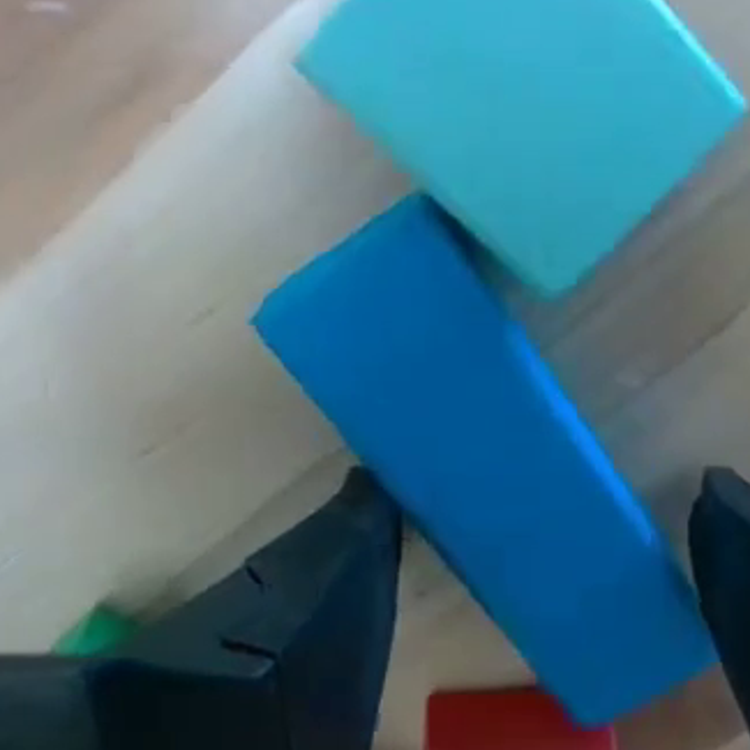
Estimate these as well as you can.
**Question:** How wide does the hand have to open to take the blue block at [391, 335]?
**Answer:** ~2.4 centimeters

